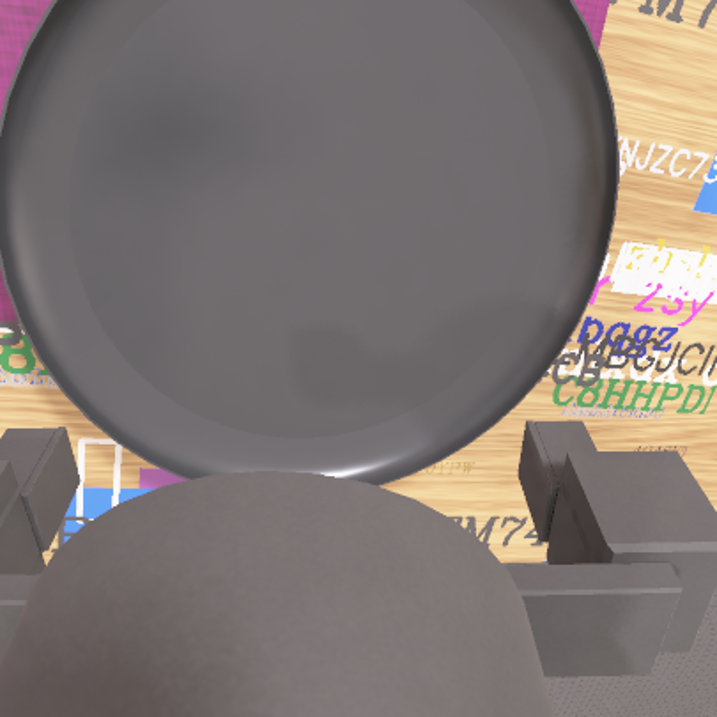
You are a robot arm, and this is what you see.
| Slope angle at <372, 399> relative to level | 0° |
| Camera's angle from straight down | 31° |
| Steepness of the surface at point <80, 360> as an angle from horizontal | 30° |
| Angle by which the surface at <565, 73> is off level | 29° |
